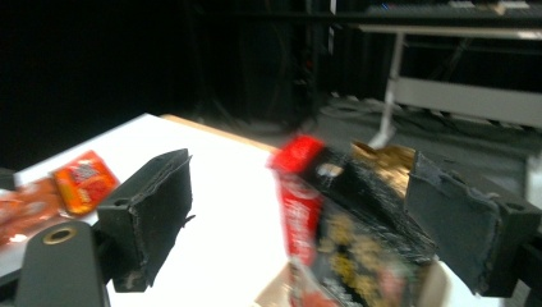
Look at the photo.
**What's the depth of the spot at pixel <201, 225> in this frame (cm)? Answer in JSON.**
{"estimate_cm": 41.8}

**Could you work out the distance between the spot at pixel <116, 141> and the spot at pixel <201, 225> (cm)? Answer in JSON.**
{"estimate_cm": 38.1}

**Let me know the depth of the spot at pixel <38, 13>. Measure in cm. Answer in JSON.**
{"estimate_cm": 102.2}

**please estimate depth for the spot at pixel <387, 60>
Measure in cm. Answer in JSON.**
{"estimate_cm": 201.3}

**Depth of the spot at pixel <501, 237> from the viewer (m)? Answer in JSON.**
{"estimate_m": 0.063}

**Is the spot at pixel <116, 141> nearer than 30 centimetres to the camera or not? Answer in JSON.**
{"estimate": false}

